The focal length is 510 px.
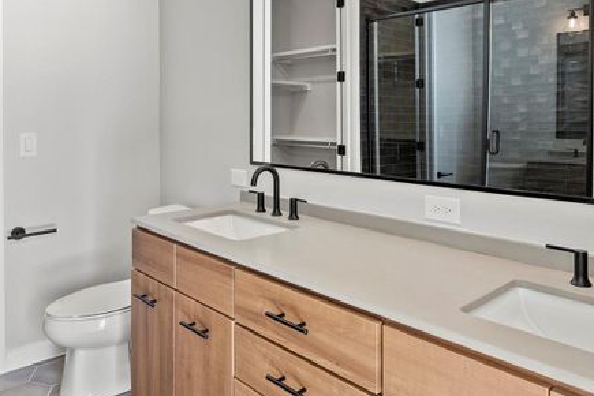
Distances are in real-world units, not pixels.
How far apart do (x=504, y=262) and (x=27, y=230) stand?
2225mm

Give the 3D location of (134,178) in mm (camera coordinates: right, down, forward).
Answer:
(-942, -133, 2945)

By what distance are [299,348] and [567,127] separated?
872 millimetres

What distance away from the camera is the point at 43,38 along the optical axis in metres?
2.51

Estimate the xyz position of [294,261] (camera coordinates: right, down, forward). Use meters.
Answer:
(-0.01, 0.16, 1.44)

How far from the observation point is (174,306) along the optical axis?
181cm

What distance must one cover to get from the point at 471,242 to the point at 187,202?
1.71 meters

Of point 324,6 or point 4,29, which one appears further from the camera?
point 4,29

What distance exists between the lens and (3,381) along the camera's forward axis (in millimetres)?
2529

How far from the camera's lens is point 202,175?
270 centimetres

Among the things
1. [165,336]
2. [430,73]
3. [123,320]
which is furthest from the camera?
[123,320]

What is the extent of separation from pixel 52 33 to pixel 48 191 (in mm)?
822

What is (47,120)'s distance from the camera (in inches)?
102

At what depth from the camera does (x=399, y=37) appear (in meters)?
1.64

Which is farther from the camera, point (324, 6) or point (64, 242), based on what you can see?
point (64, 242)

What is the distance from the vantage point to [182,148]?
2843 mm

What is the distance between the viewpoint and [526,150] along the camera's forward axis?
1.38 metres

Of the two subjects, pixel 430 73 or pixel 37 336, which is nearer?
pixel 430 73

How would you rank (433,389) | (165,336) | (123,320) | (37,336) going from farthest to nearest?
1. (37,336)
2. (123,320)
3. (165,336)
4. (433,389)

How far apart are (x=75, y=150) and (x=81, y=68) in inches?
17.5

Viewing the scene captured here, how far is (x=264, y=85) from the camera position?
2.25 metres

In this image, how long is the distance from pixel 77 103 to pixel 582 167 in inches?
94.2

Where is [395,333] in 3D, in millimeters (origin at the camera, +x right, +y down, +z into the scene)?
(200, 268, 1103)
